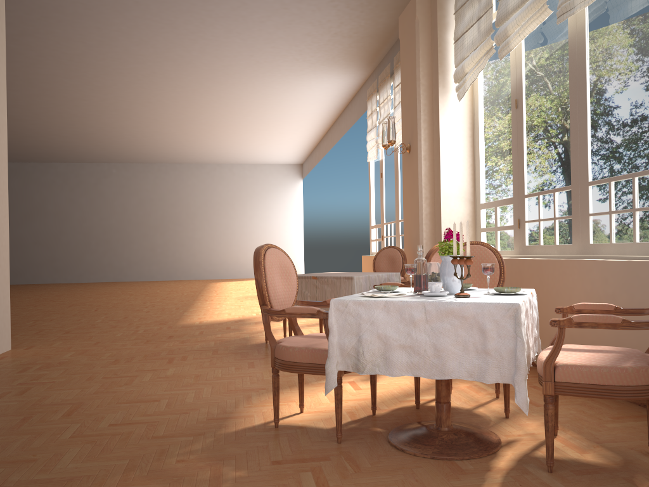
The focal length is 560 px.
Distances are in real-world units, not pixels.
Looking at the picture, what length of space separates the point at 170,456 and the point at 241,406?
0.80 metres

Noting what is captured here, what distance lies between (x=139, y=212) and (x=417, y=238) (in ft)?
50.0

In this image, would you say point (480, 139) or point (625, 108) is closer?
point (625, 108)

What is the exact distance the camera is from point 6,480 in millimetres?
2229

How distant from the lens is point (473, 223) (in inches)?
217

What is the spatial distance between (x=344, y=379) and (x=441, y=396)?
1.38 m

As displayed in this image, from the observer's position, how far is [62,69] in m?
9.36

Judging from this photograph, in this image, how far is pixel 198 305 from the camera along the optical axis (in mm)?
9576

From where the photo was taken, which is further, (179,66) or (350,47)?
(179,66)

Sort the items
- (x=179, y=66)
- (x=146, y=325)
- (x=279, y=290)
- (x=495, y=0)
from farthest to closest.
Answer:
(x=179, y=66) → (x=146, y=325) → (x=495, y=0) → (x=279, y=290)

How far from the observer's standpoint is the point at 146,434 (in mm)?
2773

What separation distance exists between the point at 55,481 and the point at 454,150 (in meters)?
4.43

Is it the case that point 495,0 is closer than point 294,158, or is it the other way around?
point 495,0

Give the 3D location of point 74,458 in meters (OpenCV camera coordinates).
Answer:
(-1.09, 0.91, 2.45)

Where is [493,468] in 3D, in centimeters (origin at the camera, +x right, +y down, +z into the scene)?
(68, 88, 225)

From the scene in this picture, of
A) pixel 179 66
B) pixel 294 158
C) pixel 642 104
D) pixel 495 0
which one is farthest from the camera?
pixel 294 158

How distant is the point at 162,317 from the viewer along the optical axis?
793cm

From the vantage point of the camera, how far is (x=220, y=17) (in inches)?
292

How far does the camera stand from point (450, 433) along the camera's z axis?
253cm

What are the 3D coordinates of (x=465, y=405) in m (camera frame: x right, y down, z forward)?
(0.80, 0.88, 3.17)

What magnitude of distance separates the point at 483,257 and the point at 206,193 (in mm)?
16921

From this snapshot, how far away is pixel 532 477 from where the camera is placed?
216 cm

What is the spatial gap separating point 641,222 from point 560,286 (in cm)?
72
